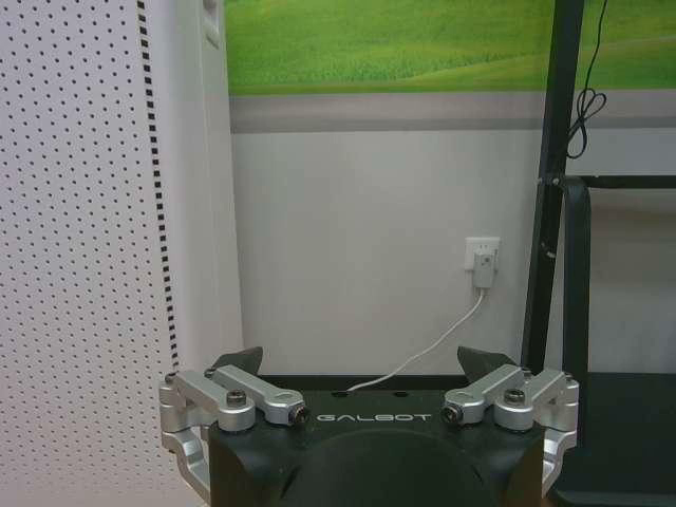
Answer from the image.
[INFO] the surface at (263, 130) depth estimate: 98.7 cm
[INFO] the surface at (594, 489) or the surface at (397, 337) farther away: the surface at (397, 337)
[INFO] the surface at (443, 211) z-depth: 102.4 cm
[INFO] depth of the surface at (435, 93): 96.3 cm
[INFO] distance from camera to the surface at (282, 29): 93.7 cm
